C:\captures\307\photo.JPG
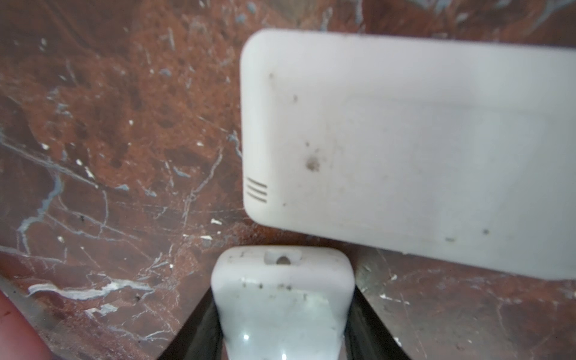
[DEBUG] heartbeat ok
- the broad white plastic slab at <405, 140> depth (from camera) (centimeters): 4.7
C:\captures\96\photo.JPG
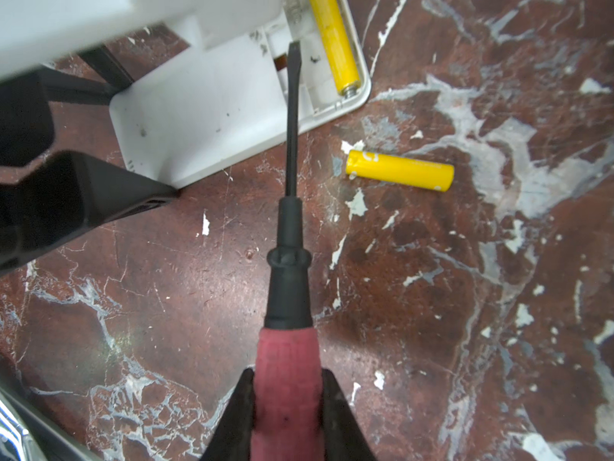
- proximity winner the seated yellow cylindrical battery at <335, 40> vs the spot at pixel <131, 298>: seated yellow cylindrical battery at <335, 40>
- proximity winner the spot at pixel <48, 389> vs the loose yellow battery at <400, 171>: loose yellow battery at <400, 171>
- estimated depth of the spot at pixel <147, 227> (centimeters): 14.9
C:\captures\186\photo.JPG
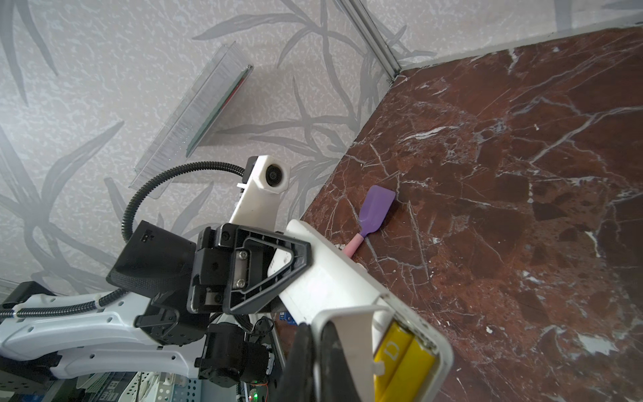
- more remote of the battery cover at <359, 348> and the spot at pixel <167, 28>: spot at pixel <167, 28>
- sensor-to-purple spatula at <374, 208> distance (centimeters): 44.9
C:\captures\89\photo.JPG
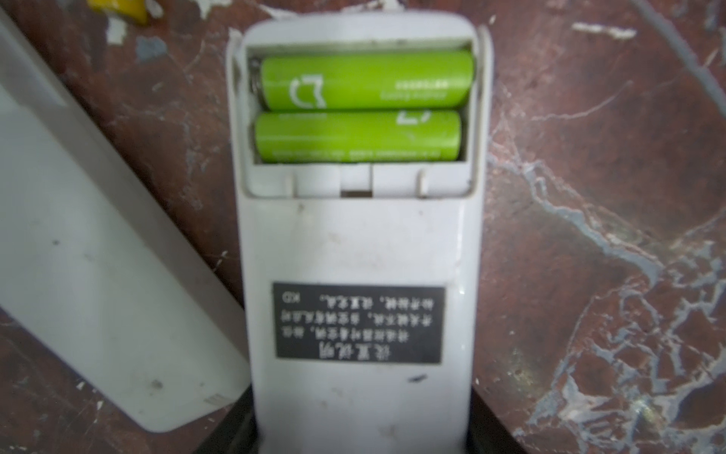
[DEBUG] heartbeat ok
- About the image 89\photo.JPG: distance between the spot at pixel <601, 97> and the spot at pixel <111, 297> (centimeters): 14.2
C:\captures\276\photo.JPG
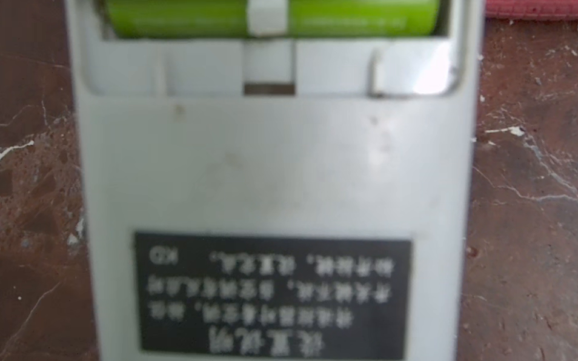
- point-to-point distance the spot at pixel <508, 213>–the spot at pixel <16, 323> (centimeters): 25.0
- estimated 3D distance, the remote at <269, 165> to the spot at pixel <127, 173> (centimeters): 1.9
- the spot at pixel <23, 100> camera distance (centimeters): 23.1
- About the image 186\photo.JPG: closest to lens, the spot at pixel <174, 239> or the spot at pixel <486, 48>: spot at pixel <174, 239>
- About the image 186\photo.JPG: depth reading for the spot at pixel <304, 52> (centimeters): 61.8
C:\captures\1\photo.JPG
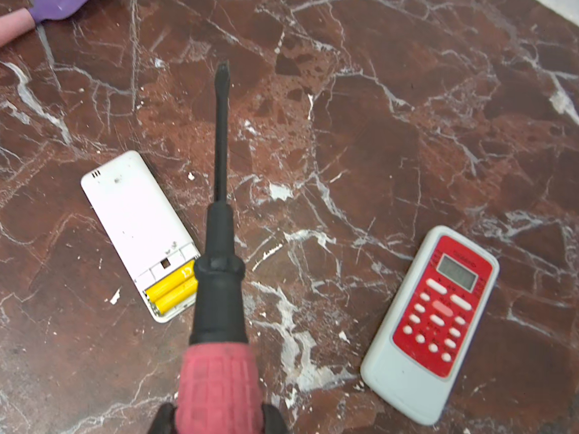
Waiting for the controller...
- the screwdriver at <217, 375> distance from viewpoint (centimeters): 8.1
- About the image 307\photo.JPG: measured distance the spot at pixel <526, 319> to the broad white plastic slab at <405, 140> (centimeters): 10.5
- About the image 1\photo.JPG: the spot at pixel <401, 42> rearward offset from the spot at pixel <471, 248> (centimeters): 9.1
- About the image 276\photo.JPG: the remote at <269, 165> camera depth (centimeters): 5.2
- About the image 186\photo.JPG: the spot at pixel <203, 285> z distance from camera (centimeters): 17.7
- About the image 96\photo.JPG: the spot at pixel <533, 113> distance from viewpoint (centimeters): 11.4
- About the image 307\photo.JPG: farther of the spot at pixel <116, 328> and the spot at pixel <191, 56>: spot at pixel <116, 328>
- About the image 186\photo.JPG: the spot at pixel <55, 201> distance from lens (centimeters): 51.4
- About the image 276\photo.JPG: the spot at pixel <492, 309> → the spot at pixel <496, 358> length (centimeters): 1.8
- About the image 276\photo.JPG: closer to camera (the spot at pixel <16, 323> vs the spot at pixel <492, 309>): spot at pixel <492, 309>
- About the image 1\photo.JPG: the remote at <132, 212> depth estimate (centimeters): 24.6
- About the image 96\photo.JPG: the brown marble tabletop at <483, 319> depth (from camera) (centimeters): 12.3
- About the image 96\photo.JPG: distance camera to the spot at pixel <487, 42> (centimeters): 11.4
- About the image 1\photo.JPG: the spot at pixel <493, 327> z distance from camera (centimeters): 29.9
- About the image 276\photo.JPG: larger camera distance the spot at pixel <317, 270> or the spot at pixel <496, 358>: spot at pixel <496, 358>
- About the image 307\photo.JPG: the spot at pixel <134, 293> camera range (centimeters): 12.7
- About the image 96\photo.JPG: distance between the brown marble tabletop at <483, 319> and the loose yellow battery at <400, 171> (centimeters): 7.2
